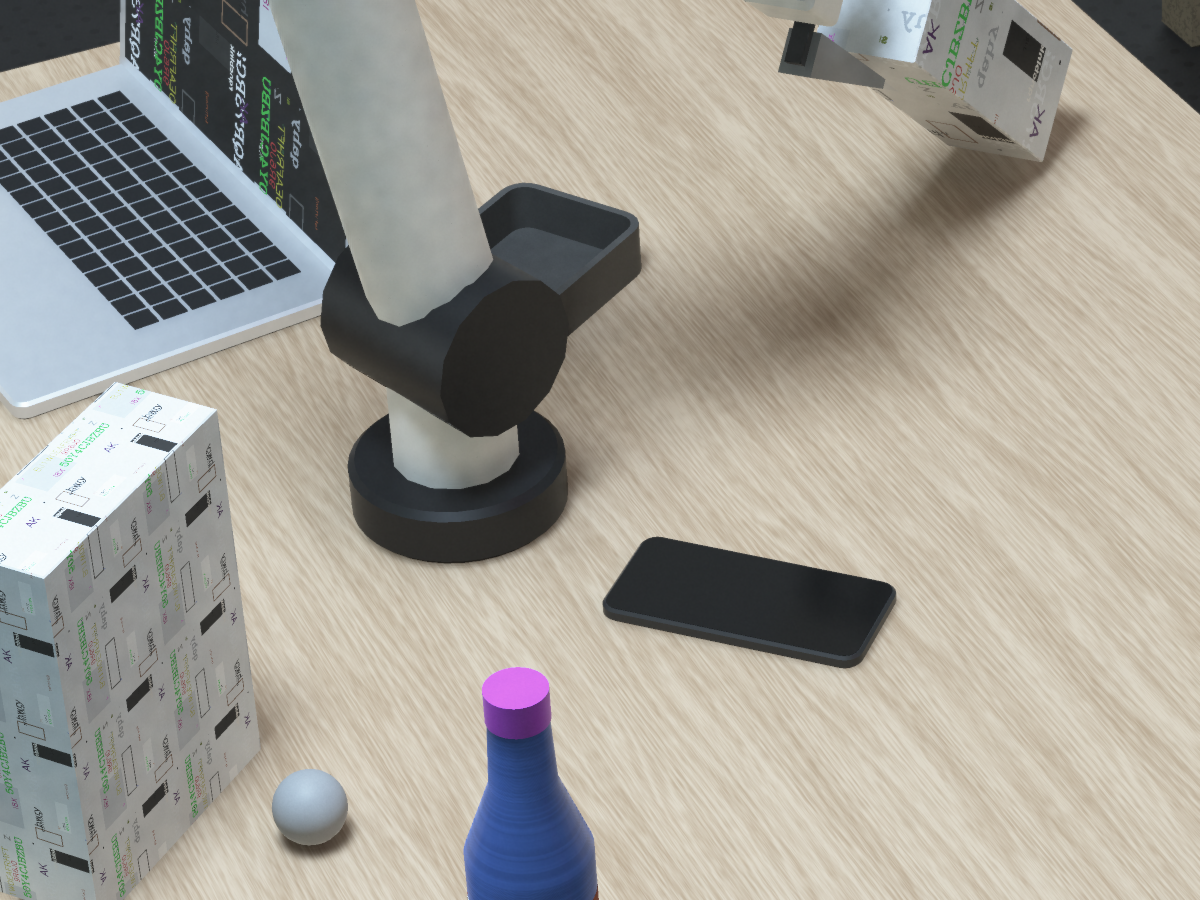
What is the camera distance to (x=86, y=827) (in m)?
2.09

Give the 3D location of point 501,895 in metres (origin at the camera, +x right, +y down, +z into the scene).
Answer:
(-0.044, 0.201, 1.927)

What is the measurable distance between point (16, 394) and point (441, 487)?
0.29m

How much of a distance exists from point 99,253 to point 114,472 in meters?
0.57

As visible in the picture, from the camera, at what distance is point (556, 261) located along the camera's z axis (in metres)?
2.60

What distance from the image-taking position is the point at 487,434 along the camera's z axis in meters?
2.32

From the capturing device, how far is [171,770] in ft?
7.07

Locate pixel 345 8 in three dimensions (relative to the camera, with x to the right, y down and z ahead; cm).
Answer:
(-12.8, -22.2, 214.5)

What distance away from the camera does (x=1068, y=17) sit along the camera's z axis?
281.6cm

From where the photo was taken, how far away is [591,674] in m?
2.27

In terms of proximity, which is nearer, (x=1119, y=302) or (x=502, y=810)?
(x=502, y=810)

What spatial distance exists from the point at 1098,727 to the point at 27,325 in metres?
0.73

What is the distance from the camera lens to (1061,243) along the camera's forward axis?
8.505ft

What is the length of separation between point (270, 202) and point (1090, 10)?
2.12 metres

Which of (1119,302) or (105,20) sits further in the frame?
(105,20)

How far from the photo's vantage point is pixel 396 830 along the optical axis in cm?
217.6

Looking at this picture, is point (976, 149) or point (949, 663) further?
point (976, 149)
